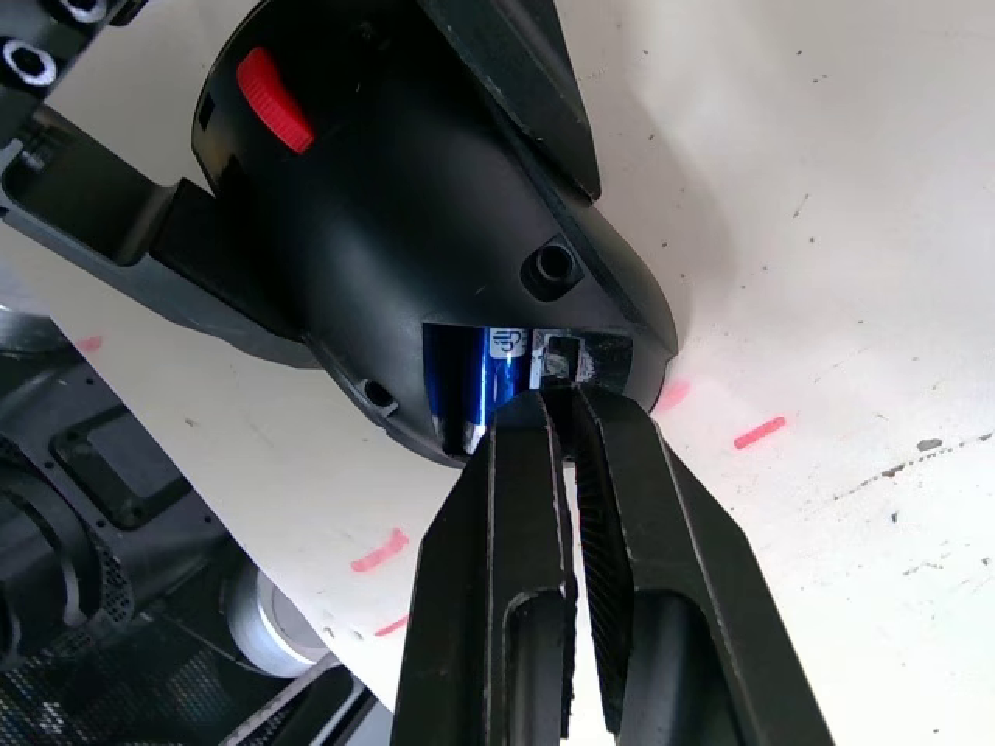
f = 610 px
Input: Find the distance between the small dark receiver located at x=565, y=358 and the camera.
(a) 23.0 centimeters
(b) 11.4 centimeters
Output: b
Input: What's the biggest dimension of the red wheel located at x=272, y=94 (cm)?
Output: 1.9 centimeters
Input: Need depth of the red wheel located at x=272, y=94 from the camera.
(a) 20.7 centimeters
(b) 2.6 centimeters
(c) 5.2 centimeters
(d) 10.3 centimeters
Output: d
